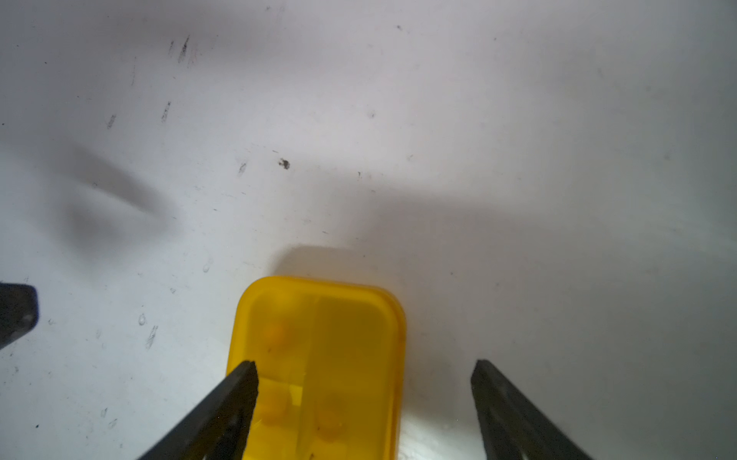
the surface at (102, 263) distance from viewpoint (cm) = 14.3
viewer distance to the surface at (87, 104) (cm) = 16.0
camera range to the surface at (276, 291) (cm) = 10.6
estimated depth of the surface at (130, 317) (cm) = 13.6
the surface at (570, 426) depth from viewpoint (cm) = 9.6
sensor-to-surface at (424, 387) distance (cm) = 10.8
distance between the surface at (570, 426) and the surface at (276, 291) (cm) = 12.2
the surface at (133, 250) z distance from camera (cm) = 14.0
